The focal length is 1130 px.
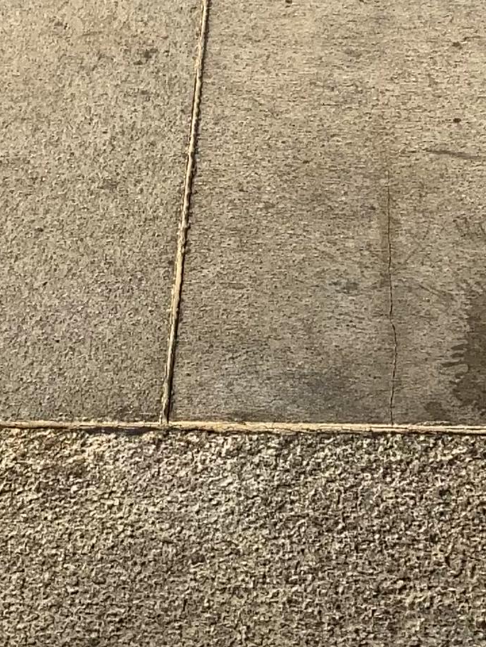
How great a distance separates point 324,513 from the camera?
1189 millimetres

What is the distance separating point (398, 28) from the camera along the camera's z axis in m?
1.85

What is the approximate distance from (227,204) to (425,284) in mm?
296

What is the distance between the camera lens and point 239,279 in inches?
56.2

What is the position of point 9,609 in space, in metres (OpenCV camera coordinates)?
(-0.22, 0.27, 1.12)

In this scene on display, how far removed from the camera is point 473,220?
150 cm

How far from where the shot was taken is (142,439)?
1.26m

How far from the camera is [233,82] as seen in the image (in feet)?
5.74

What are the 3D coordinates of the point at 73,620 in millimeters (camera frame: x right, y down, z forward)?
(-162, 280, 1106)

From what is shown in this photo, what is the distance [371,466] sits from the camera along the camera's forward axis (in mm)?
1222

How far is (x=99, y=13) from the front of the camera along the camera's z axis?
191 cm

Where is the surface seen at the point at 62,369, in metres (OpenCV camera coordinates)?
(-0.21, 0.05, 1.33)

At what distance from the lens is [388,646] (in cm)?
108

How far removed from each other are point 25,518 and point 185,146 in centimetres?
65
